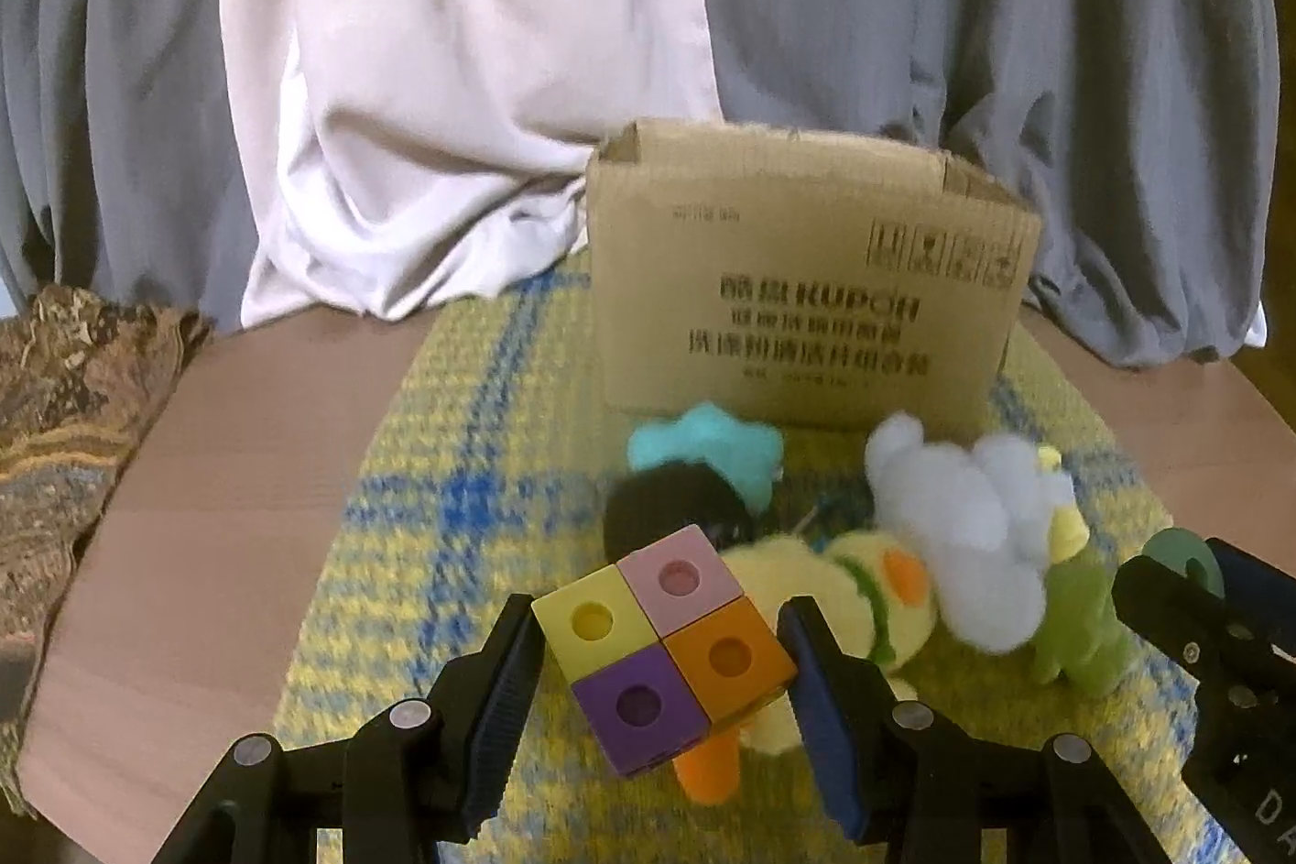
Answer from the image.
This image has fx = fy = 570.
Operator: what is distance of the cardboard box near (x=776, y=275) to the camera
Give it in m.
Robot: about 0.262 meters
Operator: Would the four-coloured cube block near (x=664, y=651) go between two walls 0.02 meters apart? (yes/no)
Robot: no
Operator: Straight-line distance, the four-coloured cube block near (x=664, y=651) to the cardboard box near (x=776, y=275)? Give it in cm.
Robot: about 21.2 centimeters
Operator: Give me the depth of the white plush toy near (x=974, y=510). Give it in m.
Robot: about 0.211 meters
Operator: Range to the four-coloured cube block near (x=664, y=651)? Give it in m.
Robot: about 0.103 meters
